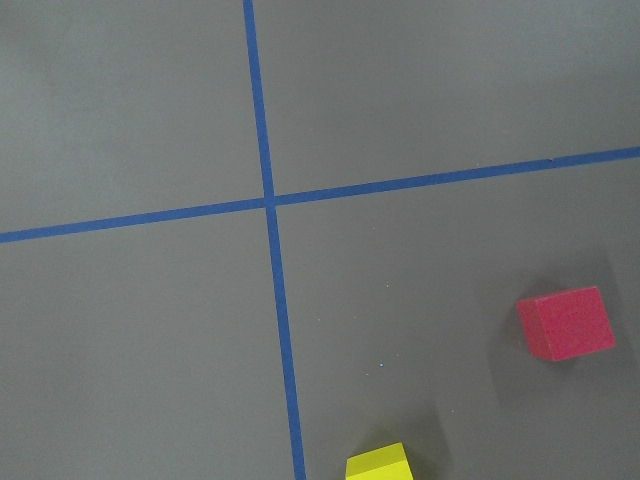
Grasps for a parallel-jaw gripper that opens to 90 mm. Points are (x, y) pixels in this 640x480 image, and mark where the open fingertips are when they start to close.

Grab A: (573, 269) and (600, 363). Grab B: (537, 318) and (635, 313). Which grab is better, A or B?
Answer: A

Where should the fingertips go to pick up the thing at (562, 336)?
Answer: [[544, 283], [577, 360]]

